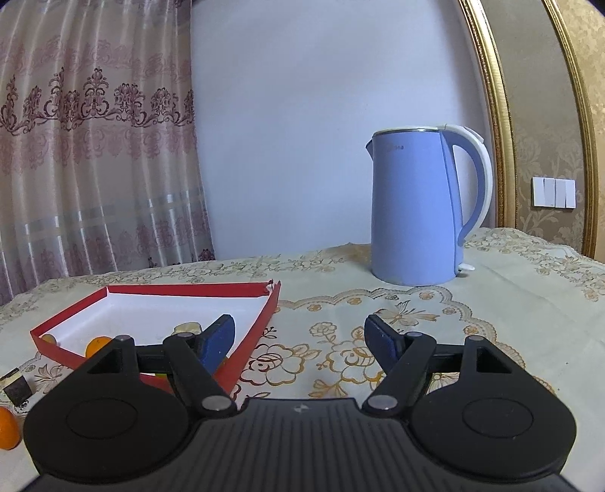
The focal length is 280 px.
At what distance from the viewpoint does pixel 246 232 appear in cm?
125.1

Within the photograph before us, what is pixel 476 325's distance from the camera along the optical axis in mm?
261

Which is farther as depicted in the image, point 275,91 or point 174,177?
point 174,177

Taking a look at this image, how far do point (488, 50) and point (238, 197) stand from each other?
1.149 meters

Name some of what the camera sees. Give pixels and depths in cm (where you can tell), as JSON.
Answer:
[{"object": "blue kettle", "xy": [420, 208], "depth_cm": 37.0}, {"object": "shallow red box", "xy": [189, 290], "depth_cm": 38.4}, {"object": "small dark block", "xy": [15, 386]}]

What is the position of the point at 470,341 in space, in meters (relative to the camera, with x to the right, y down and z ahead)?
(0.057, 0.030, 0.079)

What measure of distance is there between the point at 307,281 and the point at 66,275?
2.880ft

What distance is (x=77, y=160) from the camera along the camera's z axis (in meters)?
0.781

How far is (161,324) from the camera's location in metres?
0.341

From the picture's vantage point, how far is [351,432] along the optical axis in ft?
0.156

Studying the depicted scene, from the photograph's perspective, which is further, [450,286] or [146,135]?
[146,135]

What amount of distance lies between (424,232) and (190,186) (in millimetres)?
1183

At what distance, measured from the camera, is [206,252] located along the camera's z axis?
1.377 meters

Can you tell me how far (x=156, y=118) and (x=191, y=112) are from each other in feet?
0.641

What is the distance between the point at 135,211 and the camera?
101.2 cm

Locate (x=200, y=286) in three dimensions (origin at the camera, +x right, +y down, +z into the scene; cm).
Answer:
(-13.9, 4.8, 38.0)

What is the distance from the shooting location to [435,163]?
0.353 m

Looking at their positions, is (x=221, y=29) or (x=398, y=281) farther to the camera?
(x=221, y=29)
